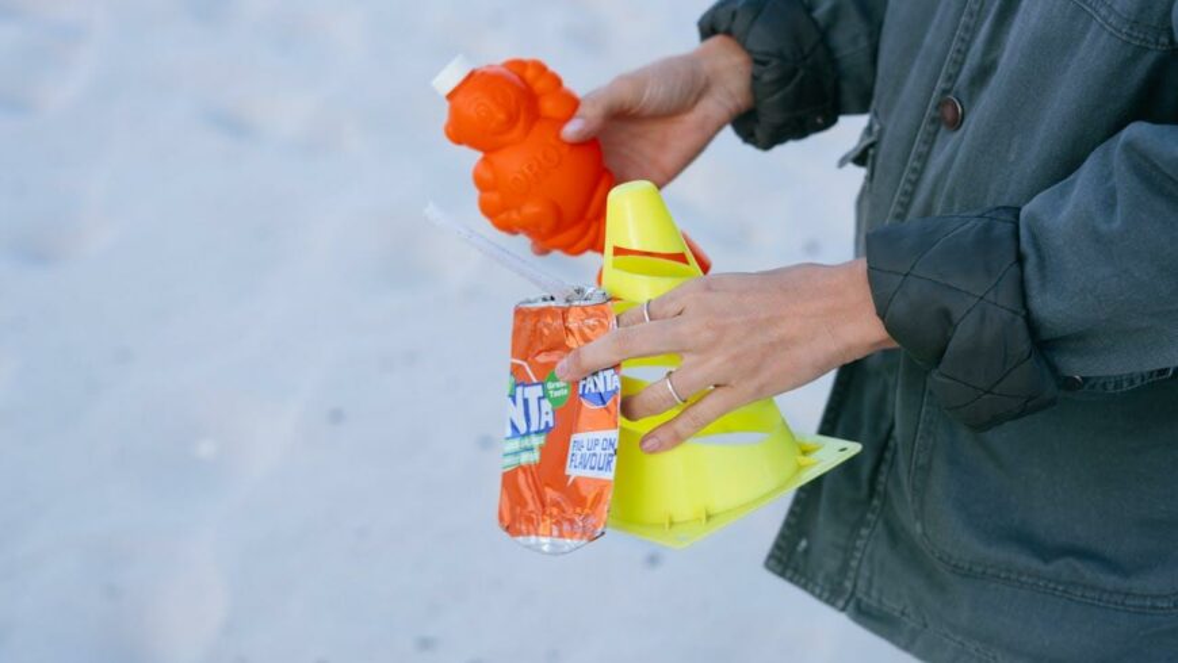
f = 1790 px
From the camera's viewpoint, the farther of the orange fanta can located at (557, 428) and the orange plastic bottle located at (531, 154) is the orange plastic bottle.
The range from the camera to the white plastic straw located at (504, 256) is 86cm.
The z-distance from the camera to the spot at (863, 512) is 99cm.
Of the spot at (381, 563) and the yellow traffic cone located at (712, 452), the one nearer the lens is the yellow traffic cone located at (712, 452).
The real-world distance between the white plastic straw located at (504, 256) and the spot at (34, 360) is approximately 58cm.
